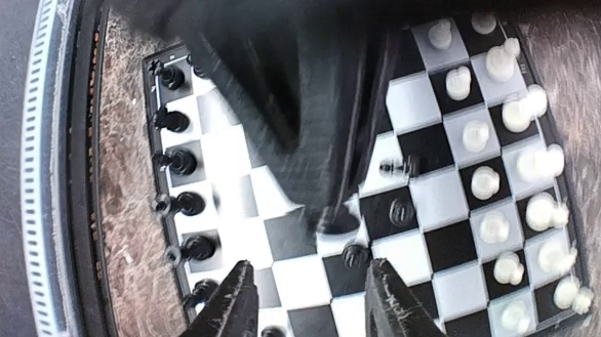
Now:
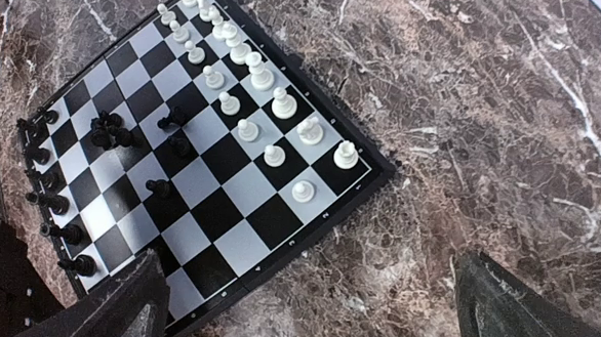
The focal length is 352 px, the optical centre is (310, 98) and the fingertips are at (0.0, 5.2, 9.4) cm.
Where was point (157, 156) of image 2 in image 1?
[361, 206]
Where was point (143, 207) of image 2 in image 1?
[318, 261]
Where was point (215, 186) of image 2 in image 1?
[424, 274]
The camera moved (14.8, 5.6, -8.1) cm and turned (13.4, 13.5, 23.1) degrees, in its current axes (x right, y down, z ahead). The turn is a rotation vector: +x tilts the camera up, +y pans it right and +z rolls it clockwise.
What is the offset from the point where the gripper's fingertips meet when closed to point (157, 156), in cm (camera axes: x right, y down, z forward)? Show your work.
In image 1: (361, 206)
Lens distortion: too large to triangulate
Estimated depth: about 27.4 cm
Right of the camera: about -12.9 cm
Down from the camera: about 4.9 cm
Offset = (right, down, depth) - fingertips = (-12.9, 4.9, 27.4) - (0.0, 5.2, 9.4) = (-12.9, -0.3, 18.0) cm
Would the fingertips close on that exact spot? no
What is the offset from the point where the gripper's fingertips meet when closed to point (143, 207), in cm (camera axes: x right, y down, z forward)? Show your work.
In image 1: (318, 261)
Lens distortion: too large to triangulate
Estimated depth: about 25.7 cm
Right of the camera: about -13.7 cm
Down from the camera: about 9.0 cm
Offset = (right, down, depth) - fingertips = (-13.7, 9.0, 25.7) - (0.0, 5.2, 9.4) = (-13.7, 3.8, 16.3) cm
Would the fingertips close on that exact spot? no
